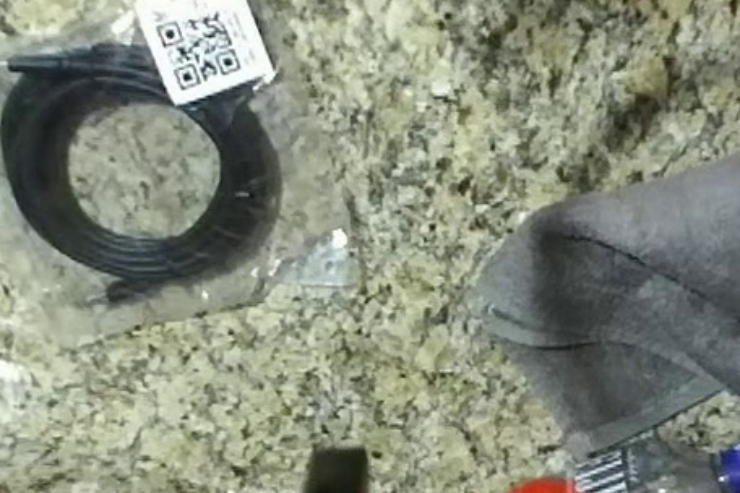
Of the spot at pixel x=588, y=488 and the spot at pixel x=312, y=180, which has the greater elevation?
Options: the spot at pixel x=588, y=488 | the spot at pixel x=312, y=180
the spot at pixel x=588, y=488
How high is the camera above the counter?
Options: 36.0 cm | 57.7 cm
57.7 cm
